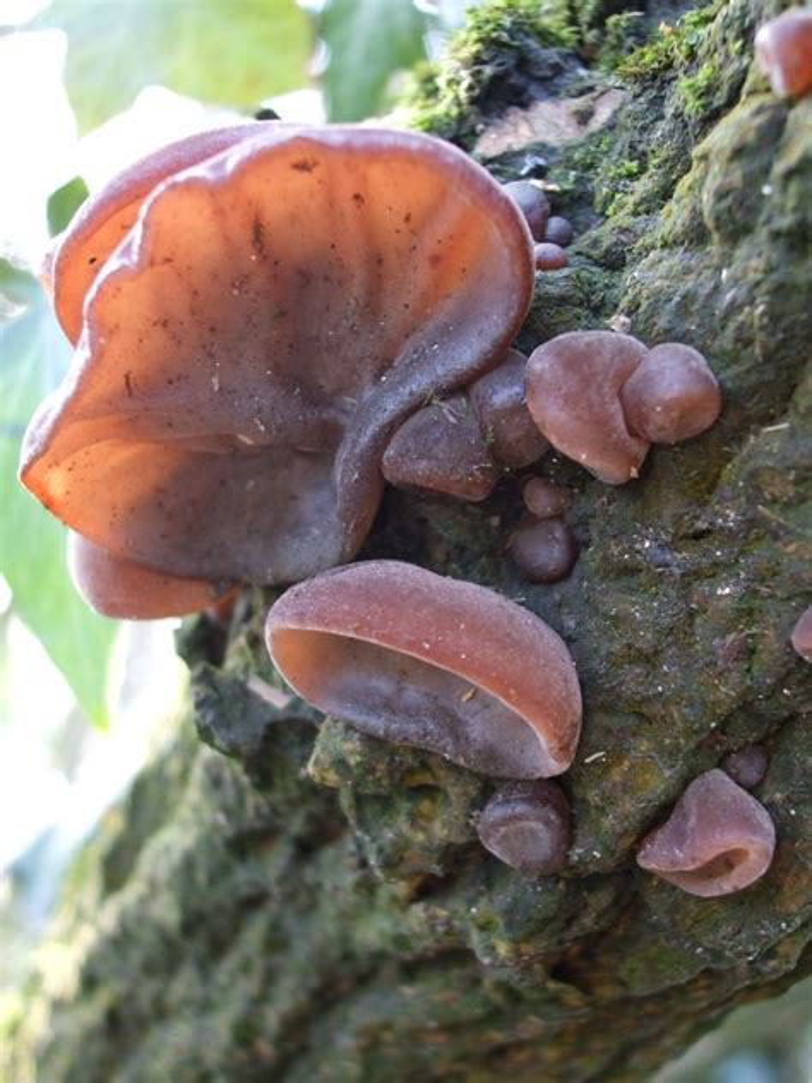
**Question:** From the camera, how far is the brown fungus cap at 274,348? I need it in cm. Roughly is fine.
**Answer:** around 20 cm

